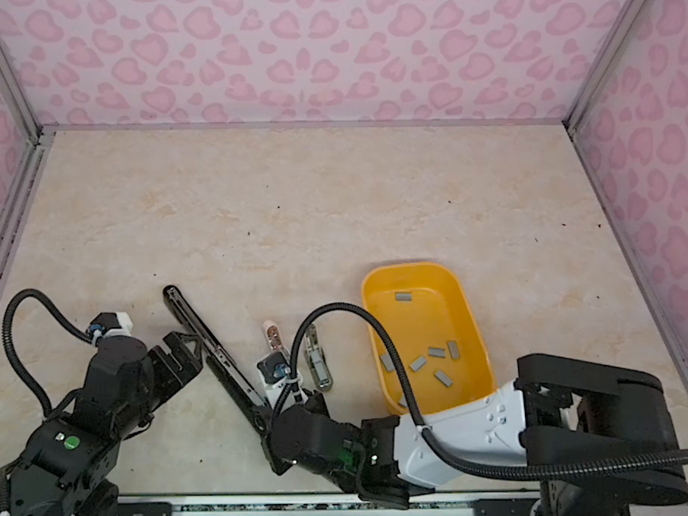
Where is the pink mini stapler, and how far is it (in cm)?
(270, 328), 86.9 cm
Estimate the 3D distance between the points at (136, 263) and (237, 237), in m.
0.19
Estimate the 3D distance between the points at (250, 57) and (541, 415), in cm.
83.5
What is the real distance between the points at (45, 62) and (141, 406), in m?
0.74
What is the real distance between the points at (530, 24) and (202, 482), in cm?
97.6
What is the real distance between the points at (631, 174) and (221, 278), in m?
0.81
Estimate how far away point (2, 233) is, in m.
1.12
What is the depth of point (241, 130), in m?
1.23
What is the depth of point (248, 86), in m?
1.20
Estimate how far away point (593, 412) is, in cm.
49.1
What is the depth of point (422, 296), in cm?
97.3
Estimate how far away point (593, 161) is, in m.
1.22
